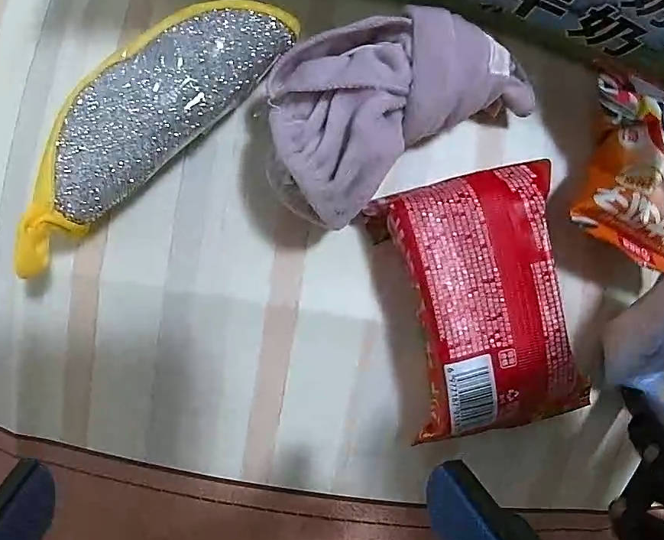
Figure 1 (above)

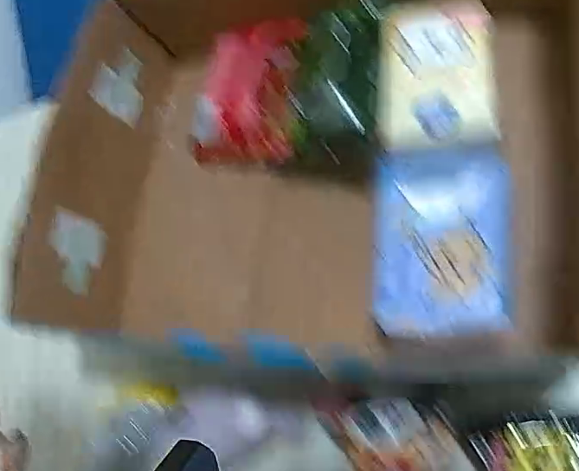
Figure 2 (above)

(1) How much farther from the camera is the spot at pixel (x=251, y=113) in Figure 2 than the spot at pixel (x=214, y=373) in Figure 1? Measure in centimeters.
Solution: 16.0 centimetres
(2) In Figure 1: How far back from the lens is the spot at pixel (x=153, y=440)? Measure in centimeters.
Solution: 16.6 centimetres
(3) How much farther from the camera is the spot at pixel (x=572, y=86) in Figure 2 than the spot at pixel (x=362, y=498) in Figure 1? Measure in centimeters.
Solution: 9.0 centimetres
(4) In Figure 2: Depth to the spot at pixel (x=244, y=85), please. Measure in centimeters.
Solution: 33.8 centimetres
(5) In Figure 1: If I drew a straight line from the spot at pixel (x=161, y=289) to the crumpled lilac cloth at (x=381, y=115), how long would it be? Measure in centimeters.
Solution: 10.7 centimetres
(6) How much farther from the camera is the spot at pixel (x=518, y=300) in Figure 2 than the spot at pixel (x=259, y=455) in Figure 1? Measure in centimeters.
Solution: 8.8 centimetres
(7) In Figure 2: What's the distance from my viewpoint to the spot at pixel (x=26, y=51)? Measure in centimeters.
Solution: 87.8 centimetres
